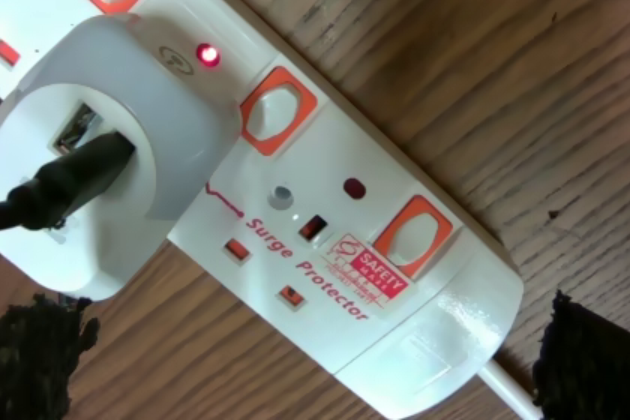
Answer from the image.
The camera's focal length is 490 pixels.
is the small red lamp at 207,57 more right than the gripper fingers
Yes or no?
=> No
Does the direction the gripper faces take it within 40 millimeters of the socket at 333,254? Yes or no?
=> Yes
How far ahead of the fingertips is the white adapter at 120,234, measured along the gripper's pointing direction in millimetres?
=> 19 millimeters
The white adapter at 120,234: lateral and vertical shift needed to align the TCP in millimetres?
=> Left 43 millimeters, then up 8 millimeters
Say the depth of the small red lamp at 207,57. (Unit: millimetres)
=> 129 millimeters
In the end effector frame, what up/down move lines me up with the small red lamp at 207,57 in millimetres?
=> Up 39 millimeters
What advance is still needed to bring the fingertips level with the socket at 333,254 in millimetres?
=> 44 millimeters
